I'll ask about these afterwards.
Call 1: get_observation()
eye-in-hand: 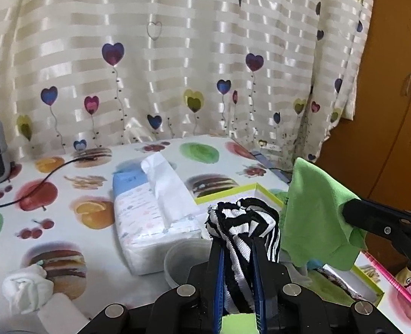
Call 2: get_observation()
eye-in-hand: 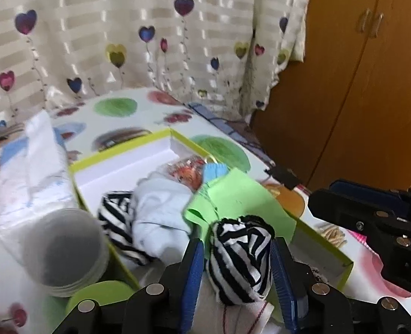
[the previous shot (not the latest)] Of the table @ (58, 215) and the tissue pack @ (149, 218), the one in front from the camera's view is the tissue pack.
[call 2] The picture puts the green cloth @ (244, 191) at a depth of 8.0 in.
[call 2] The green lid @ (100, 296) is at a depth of 4.4 in.
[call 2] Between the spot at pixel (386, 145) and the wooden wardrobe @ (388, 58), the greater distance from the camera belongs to the spot at pixel (386, 145).
